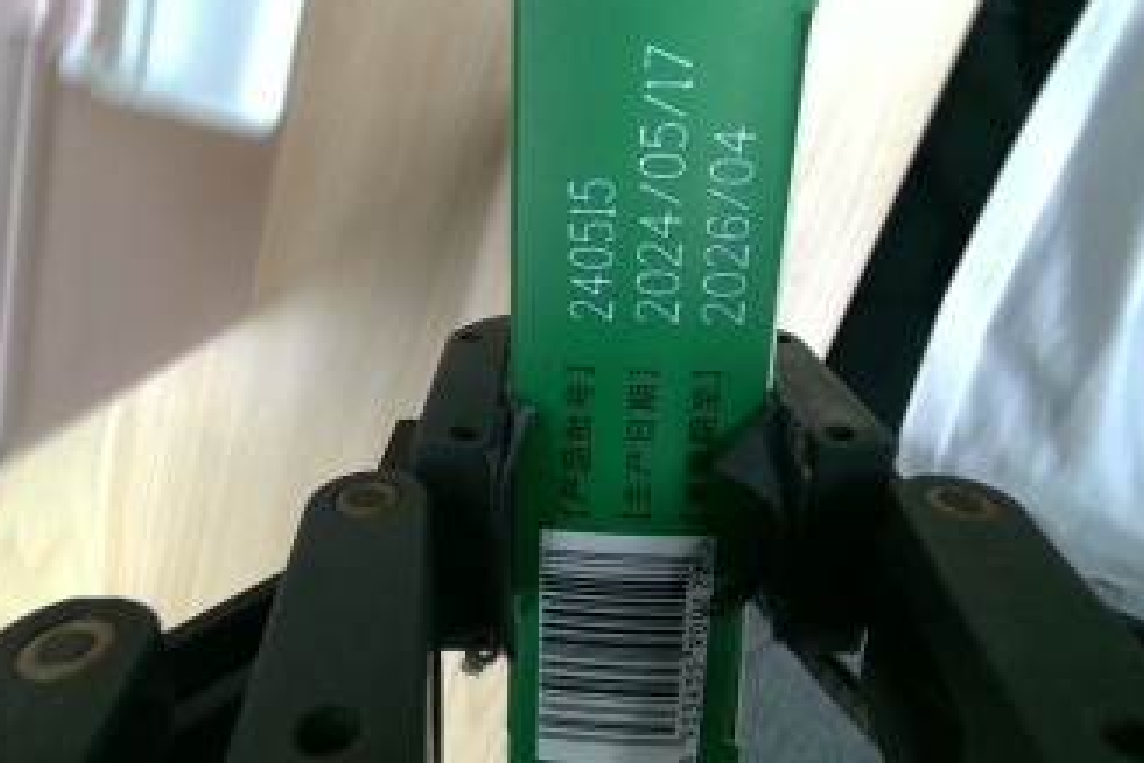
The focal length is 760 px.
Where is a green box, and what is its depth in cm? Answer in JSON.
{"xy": [662, 19], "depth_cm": 7.3}
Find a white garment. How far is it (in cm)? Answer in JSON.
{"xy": [1107, 386], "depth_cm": 27.4}
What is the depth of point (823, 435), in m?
0.077
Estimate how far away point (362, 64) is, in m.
0.234
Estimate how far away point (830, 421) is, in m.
0.080
